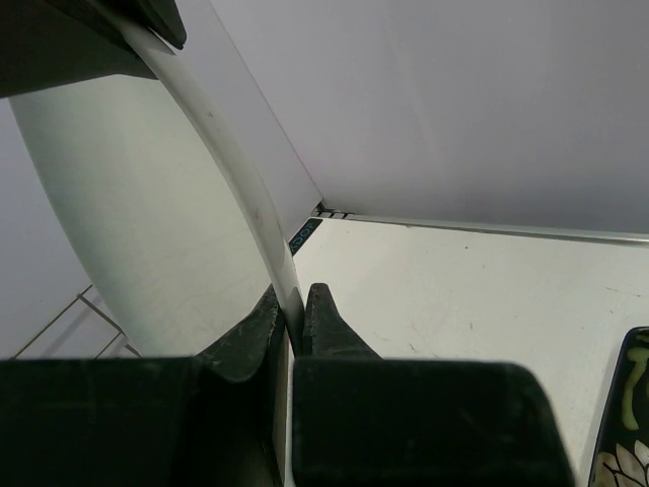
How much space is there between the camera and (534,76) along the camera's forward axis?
0.354 m

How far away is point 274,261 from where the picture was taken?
0.114m

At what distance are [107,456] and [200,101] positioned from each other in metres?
0.100

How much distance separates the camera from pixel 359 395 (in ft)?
0.107

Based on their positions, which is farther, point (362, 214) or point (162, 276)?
point (362, 214)

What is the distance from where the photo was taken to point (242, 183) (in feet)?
0.367

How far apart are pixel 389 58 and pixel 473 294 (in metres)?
0.265

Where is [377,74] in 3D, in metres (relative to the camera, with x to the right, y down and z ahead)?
(0.069, -0.195, 0.448)

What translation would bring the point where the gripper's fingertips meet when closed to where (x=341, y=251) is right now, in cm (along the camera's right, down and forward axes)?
(4.0, -1.2, 41.4)

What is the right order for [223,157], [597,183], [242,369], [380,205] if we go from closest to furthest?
[242,369] → [223,157] → [597,183] → [380,205]

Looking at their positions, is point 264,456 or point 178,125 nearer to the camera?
point 264,456

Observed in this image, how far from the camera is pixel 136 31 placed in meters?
0.097

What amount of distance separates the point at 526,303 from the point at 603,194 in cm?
14.3

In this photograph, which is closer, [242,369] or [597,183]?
[242,369]

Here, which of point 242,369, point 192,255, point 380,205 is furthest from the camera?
point 380,205

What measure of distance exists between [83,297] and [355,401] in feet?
1.642

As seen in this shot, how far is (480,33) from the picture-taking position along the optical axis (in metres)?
0.355

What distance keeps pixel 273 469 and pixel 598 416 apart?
0.981ft

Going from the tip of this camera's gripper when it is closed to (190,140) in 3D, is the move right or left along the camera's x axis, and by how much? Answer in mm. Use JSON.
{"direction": "left", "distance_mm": 51}

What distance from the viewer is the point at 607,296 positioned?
0.341 meters

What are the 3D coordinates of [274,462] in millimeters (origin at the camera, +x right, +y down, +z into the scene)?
(-9, 45, 83)

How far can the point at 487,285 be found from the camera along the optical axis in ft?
1.337

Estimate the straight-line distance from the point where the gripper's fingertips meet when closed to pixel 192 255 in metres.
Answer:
0.078

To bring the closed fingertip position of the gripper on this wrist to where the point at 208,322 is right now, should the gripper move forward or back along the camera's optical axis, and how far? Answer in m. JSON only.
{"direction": "forward", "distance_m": 0.056}

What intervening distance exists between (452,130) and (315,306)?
1.285ft

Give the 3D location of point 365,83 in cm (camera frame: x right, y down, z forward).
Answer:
(5.7, -19.2, 46.6)

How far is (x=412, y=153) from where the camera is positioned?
1.647 feet
